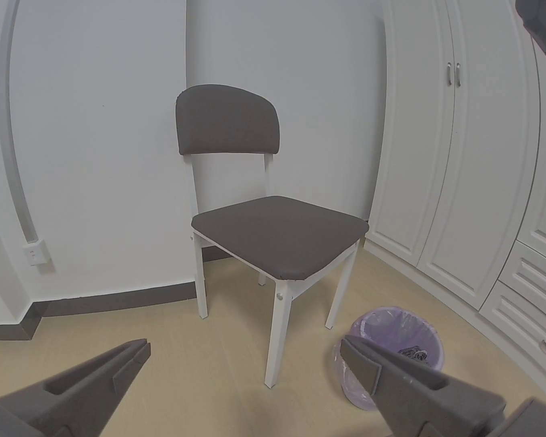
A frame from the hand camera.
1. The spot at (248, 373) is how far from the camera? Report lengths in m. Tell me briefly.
Maybe 0.531 m.
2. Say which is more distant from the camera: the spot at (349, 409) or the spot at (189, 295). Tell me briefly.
The spot at (189, 295) is deeper.
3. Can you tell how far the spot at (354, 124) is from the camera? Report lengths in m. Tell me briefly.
The depth is 1.259 m.
